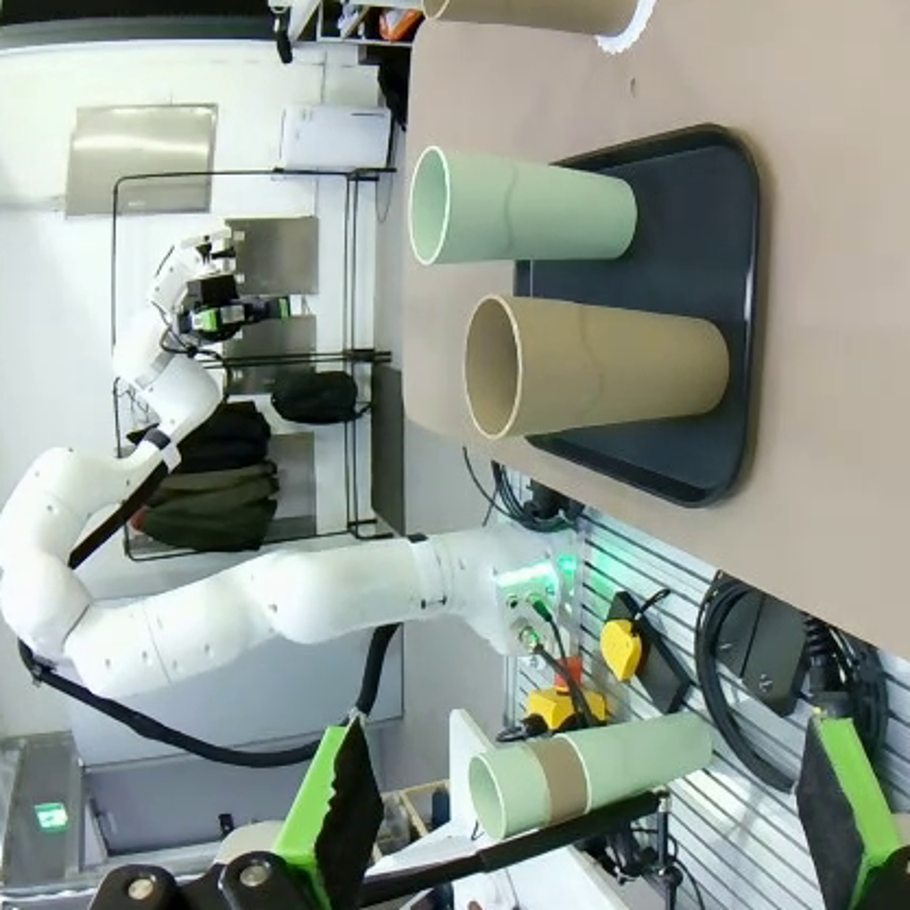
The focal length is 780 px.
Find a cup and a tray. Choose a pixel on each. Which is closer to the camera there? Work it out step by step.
Cup: pixel (553, 367), depth ≈ 43.1 cm
Tray: pixel (692, 177), depth ≈ 51.0 cm
Comparison: 43.1 < 51.0
Closer to the camera: cup
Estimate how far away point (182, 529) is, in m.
3.733
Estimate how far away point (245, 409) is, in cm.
386.6
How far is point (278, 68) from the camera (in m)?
3.696
